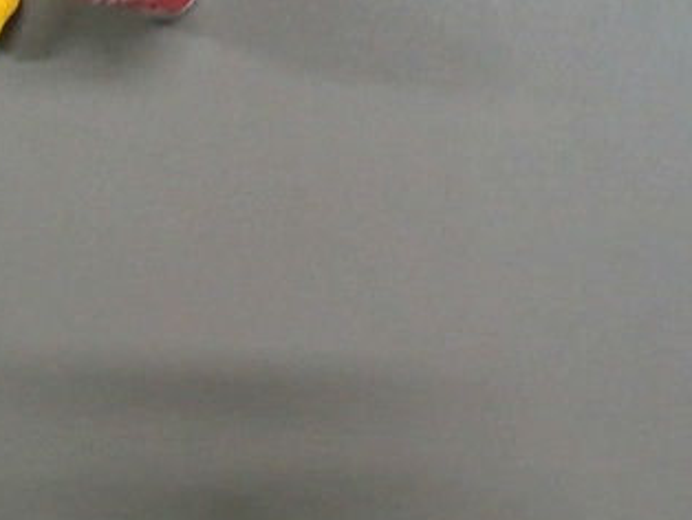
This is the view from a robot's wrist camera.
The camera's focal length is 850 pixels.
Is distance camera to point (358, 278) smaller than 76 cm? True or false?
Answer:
true
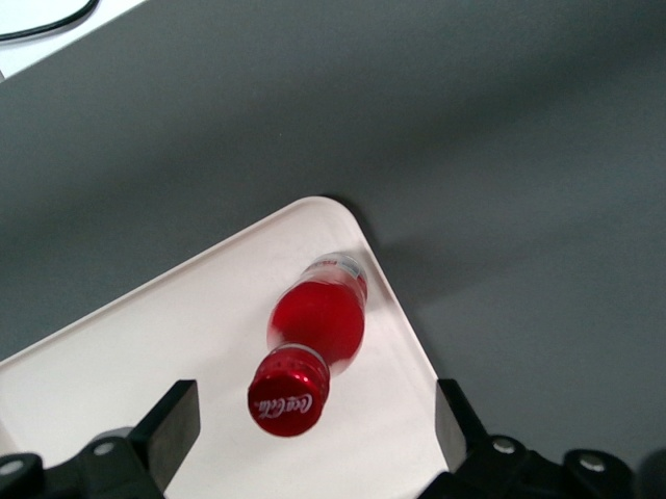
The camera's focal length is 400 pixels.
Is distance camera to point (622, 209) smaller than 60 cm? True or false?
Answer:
true
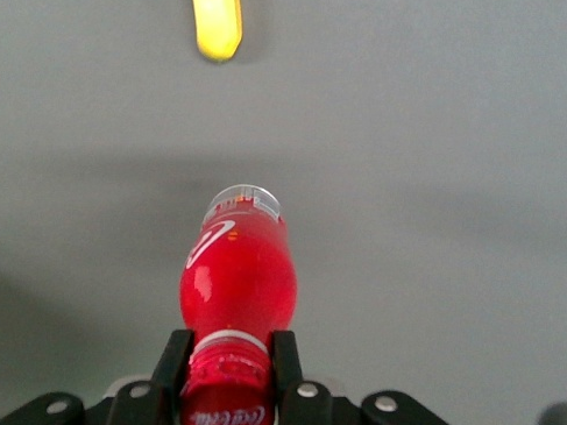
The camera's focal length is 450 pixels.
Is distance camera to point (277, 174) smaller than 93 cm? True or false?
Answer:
true
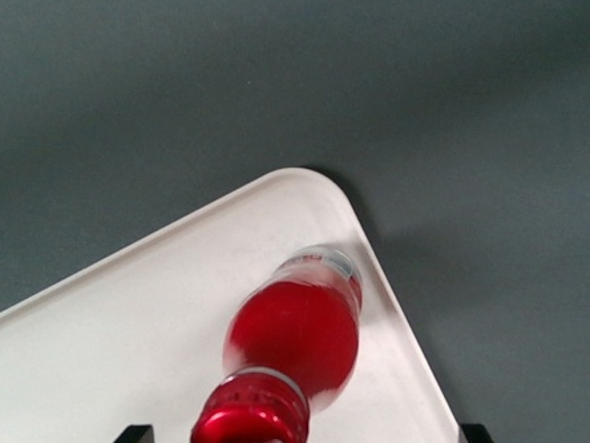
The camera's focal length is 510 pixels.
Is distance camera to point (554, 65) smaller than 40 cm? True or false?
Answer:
true
